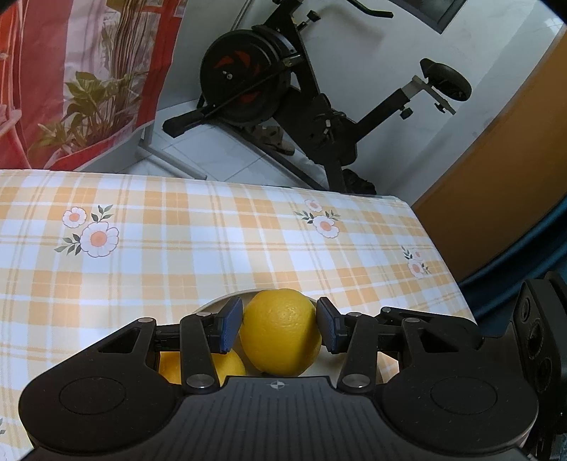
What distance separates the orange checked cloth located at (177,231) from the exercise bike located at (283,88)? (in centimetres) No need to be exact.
96
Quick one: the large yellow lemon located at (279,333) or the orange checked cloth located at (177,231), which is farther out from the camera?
orange checked cloth
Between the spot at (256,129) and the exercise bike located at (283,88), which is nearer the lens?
exercise bike located at (283,88)
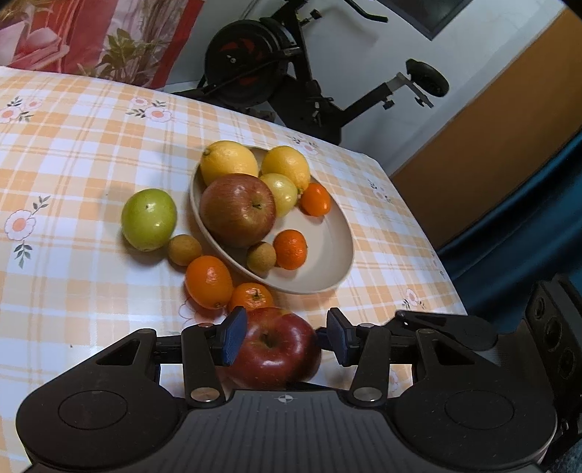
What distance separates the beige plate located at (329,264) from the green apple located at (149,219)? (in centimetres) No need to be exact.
20
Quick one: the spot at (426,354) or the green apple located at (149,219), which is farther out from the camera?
green apple located at (149,219)
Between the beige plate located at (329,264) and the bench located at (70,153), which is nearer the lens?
bench
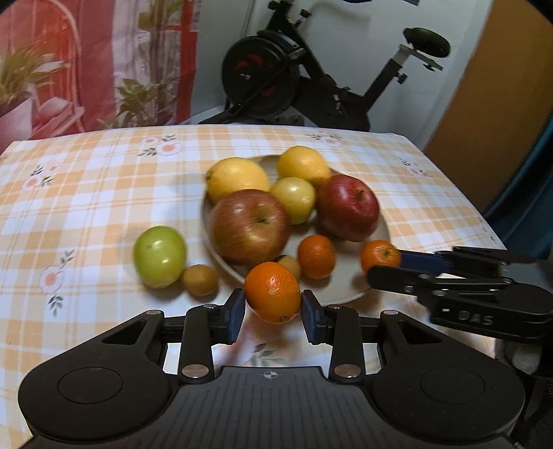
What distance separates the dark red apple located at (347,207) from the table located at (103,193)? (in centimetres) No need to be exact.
26
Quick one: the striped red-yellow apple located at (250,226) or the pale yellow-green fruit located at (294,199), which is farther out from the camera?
pale yellow-green fruit
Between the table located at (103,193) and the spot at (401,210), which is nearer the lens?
table located at (103,193)
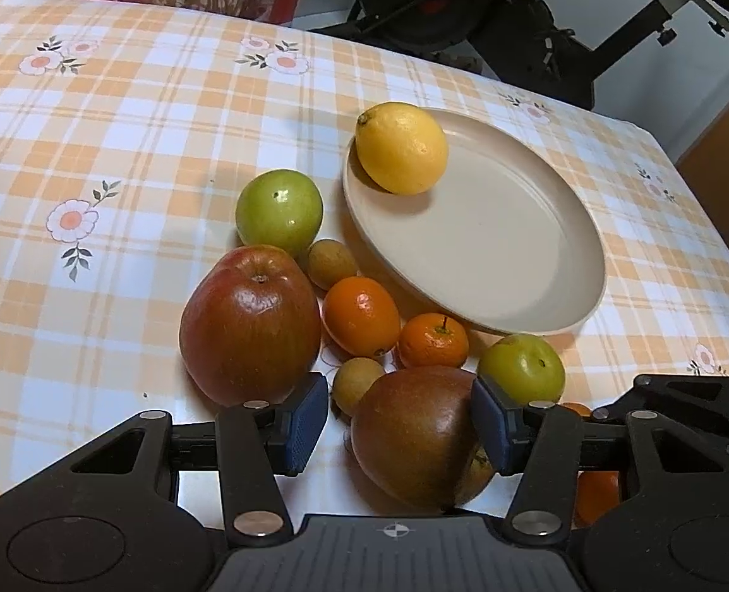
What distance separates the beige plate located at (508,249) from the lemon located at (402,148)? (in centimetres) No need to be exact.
10
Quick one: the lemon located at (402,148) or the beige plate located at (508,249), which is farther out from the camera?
beige plate
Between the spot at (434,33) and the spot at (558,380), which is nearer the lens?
spot at (558,380)
